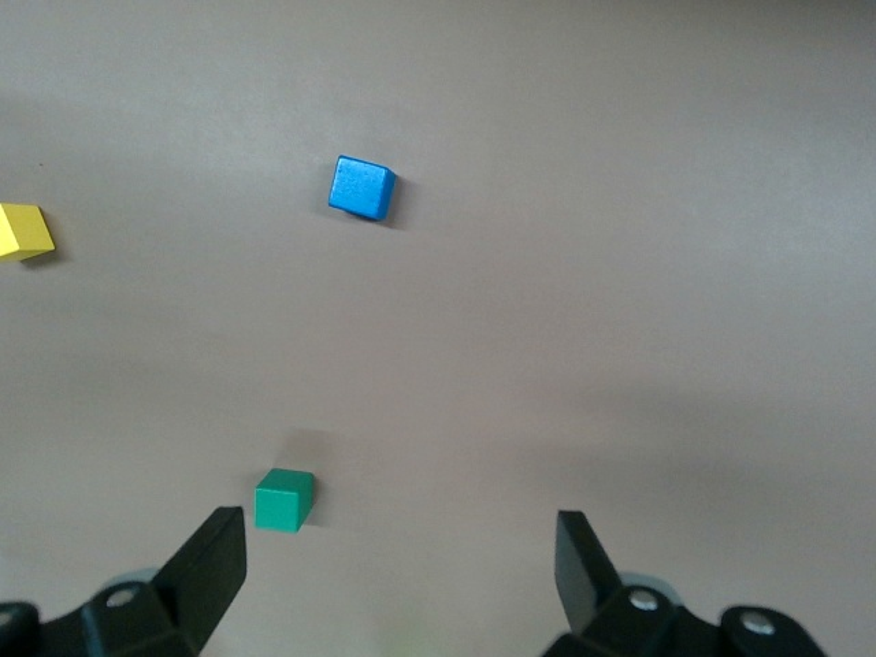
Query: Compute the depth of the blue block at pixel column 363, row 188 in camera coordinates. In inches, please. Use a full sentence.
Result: The blue block at pixel column 363, row 188 has a depth from the camera of 19.8 inches.
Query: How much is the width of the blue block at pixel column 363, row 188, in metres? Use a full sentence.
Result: The span of the blue block at pixel column 363, row 188 from edge to edge is 0.061 metres.
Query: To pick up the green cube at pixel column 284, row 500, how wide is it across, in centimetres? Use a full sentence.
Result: Side to side, the width of the green cube at pixel column 284, row 500 is about 6.5 centimetres.
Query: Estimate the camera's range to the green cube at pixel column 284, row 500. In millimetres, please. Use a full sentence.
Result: The distance from the camera to the green cube at pixel column 284, row 500 is 570 millimetres.
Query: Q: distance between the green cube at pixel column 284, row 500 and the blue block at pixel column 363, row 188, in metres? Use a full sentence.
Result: Between the green cube at pixel column 284, row 500 and the blue block at pixel column 363, row 188, the distance is 0.339 metres.
